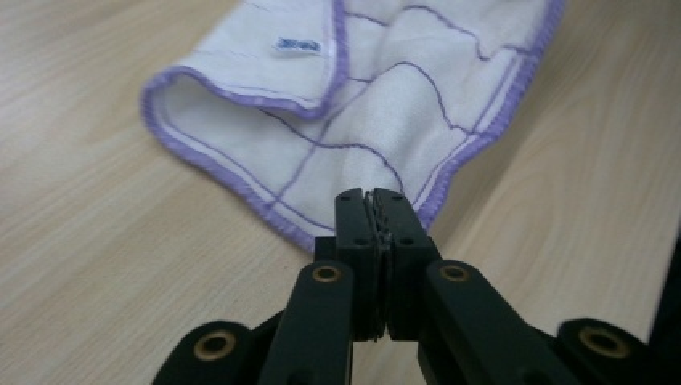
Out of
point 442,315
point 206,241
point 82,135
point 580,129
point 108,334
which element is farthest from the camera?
point 580,129

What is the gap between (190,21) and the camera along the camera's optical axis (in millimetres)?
218

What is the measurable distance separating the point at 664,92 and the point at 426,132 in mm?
179

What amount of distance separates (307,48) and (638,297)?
0.662 feet

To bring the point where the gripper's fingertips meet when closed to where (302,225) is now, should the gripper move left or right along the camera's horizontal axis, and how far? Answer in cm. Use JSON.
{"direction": "left", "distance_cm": 2.5}

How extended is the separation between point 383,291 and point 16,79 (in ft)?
0.72

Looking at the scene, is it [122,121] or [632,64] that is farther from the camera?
[632,64]

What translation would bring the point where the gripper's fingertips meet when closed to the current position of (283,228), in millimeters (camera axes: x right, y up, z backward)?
(-33, -7, -29)

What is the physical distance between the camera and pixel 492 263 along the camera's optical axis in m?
0.15

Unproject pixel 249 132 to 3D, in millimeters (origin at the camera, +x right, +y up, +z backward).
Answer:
(-43, 29, -165)

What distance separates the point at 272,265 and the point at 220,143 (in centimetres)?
6.3

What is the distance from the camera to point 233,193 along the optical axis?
0.508 feet

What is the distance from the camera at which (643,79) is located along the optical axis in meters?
0.23

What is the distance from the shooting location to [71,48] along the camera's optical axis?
0.641ft

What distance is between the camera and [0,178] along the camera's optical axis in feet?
0.49

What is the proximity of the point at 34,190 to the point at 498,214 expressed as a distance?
0.21 m

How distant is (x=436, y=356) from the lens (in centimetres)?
6.8

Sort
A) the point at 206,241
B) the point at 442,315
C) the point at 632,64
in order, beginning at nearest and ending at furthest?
the point at 442,315 < the point at 206,241 < the point at 632,64

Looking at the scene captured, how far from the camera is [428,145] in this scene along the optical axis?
17.0 cm

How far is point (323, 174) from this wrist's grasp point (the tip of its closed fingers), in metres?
0.05

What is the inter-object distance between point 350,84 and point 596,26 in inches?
8.21

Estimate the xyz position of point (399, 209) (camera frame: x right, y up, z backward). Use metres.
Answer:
(0.016, -0.004, -0.093)

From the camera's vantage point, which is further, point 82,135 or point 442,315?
point 82,135

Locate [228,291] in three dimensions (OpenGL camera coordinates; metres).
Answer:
(-0.043, -0.038, -0.134)

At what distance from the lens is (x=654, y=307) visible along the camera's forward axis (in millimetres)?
147

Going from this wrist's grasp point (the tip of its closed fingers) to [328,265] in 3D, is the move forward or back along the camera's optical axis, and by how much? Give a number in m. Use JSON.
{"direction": "back", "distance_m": 0.039}

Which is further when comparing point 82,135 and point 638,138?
point 638,138
